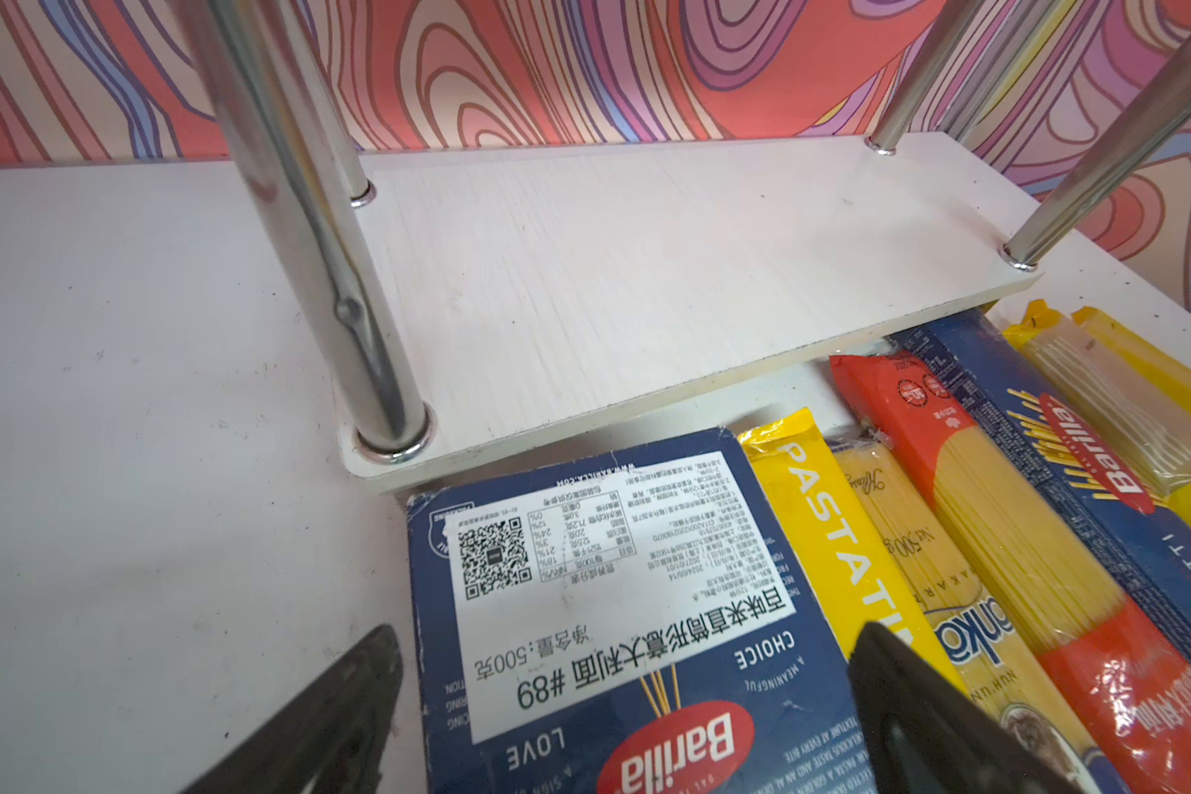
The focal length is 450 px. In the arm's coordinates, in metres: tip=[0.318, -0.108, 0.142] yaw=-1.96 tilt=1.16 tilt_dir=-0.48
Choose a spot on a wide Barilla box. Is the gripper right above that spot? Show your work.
Wide Barilla box: at (601, 630)
Going straight down, the gripper lands at: (588, 697)
Error right in the picture ≈ 0.004 m
Error up in the picture ≈ 0.018 m
Picture right, in the arm's axes = (cos(yaw), sin(yaw)) = (cos(-1.96), sin(-1.96)) = (-0.379, -0.925)
Picture up, in the arm's axes = (-sin(yaw), cos(yaw)) = (0.925, -0.379)
Move = error right × picture right + error up × picture up = 0.004 × (-0.379, -0.925) + 0.018 × (0.925, -0.379) = (0.015, -0.011) m
Goal = tip + move = (0.318, -0.108) + (0.015, -0.011) = (0.333, -0.119) m
Distance to move = √(0.015² + (-0.011)²) = 0.019 m
Lined up (within 0.02 m)? 0.019 < 0.02, so yes
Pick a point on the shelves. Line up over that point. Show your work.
Shelves: at (637, 280)
Going straight down, the gripper lands at: (588, 697)
Error right in the picture ≈ 0.021 m
Error up in the picture ≈ 0.199 m
Picture right, in the arm's axes = (cos(yaw), sin(yaw)) = (cos(-1.96), sin(-1.96)) = (-0.379, -0.925)
Picture up, in the arm's axes = (-sin(yaw), cos(yaw)) = (0.925, -0.379)
Move = error right × picture right + error up × picture up = 0.021 × (-0.379, -0.925) + 0.199 × (0.925, -0.379) = (0.176, -0.095) m
Goal = tip + move = (0.318, -0.108) + (0.176, -0.095) = (0.494, -0.203) m
Distance to move = √(0.176² + (-0.095)²) = 0.200 m
Lined up before moving (within 0.02 m)? 0.200 ≥ 0.02, so no
